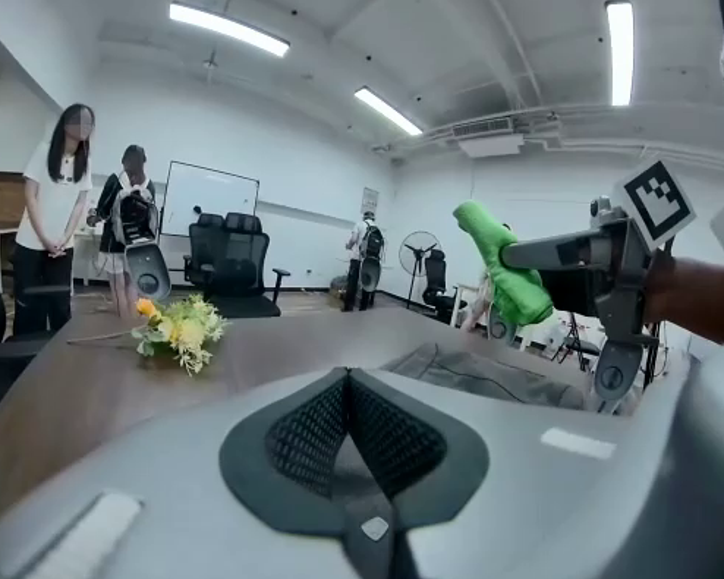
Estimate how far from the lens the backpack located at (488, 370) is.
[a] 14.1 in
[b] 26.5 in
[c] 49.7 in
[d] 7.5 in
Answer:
[a] 14.1 in
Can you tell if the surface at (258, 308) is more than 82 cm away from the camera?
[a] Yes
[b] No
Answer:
[a] Yes
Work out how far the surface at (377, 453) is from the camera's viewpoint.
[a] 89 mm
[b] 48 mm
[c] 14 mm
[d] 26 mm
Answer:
[a] 89 mm
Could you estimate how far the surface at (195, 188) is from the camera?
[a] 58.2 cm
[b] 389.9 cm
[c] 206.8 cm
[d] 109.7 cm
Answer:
[c] 206.8 cm
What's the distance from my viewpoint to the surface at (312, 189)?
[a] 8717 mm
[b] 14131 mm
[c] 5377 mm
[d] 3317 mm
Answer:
[d] 3317 mm
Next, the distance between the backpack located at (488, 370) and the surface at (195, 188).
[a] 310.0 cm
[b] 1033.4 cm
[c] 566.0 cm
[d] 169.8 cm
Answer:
[a] 310.0 cm
